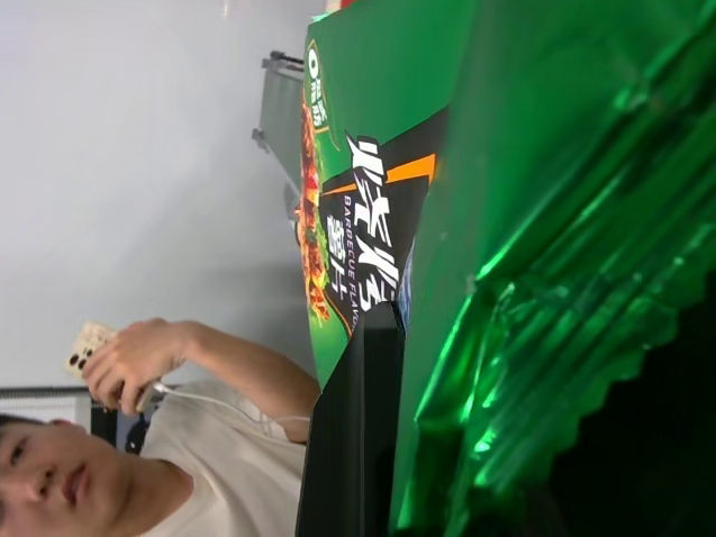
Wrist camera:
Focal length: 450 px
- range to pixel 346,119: 0.13 meters
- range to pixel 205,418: 0.66 meters
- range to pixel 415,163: 0.09 meters
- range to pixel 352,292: 0.13 meters
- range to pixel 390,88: 0.10 meters
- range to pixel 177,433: 0.64 meters
